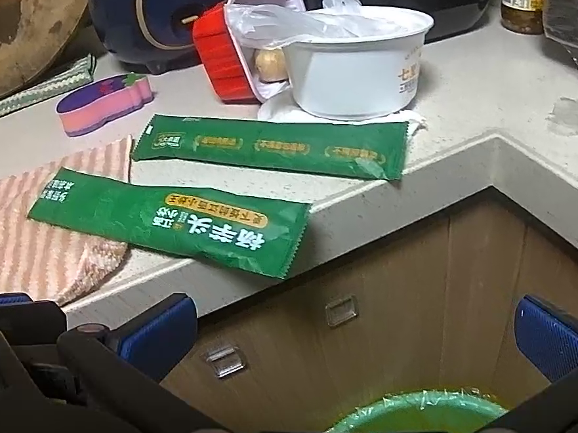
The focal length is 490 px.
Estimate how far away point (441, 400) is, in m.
0.56
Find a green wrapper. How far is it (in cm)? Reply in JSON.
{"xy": [254, 234], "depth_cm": 30.1}
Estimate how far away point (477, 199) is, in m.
0.44
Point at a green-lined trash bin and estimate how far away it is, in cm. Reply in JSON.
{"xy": [454, 411], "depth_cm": 56.4}
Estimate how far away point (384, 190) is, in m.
0.36
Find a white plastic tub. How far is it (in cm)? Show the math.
Pixel: (353, 77)
Edges: (286, 62), (419, 62)
Apparent size = 419 − 286 = 133 px
Real size ≈ 11.5 cm
Distance = focal length × real size / apparent size = 490 × 11.5 / 133 = 42.4 cm
